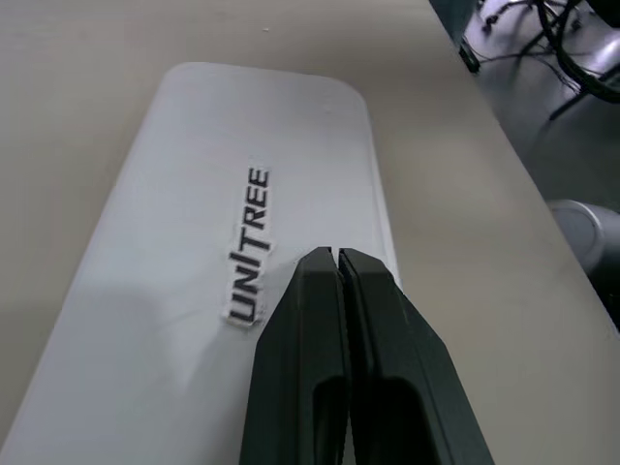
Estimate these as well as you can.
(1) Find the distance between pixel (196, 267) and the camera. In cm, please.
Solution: Around 10.0cm.
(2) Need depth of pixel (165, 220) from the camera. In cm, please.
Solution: Roughly 10.7cm from the viewpoint.
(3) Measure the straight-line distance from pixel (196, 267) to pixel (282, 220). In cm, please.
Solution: 2.8cm or so.
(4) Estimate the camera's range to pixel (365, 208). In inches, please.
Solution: About 4.7in.
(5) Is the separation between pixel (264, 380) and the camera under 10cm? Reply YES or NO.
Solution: YES.
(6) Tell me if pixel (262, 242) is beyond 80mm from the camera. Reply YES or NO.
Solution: YES.
